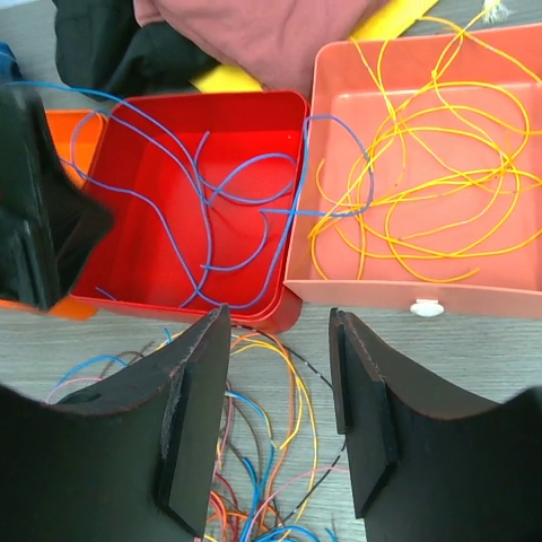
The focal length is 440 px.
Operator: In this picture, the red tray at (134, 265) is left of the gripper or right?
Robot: left
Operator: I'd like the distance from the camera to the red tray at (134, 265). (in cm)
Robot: 40.1 centimetres
